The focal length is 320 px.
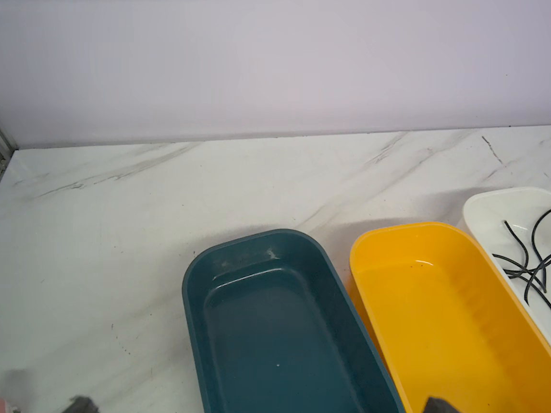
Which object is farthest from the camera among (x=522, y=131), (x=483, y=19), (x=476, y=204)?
(x=522, y=131)

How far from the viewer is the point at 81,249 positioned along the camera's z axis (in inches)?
16.66

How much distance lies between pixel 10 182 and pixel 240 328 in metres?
0.421

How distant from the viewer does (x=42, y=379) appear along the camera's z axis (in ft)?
1.054

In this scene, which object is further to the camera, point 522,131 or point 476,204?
point 522,131

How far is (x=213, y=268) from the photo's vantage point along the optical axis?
0.373 metres

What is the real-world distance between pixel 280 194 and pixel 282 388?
0.871 feet

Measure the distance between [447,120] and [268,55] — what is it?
0.380 m

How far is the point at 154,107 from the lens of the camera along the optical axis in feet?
1.825

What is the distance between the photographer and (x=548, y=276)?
0.446 metres

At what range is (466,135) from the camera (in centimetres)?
63.2

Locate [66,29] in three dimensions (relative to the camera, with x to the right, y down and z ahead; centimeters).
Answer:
(-29.2, -22.8, 45.9)

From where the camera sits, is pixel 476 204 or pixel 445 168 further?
pixel 445 168

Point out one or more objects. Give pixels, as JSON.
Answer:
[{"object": "separate black cable", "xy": [545, 263]}]

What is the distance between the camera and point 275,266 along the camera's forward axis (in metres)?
0.412

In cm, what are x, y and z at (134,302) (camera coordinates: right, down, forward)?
(-17.2, 11.0, 38.1)

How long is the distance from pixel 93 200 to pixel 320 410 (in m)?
0.409

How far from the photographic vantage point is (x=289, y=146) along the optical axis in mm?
582
